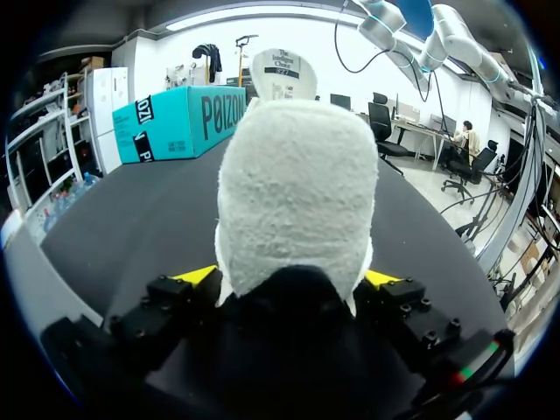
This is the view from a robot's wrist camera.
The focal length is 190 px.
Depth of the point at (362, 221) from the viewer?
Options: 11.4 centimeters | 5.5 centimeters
5.5 centimeters
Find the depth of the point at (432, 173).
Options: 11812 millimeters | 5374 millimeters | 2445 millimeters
2445 millimeters
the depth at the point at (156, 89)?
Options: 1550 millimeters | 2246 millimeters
2246 millimeters
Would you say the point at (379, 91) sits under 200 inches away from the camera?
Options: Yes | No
Yes
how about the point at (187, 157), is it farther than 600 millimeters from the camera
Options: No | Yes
No
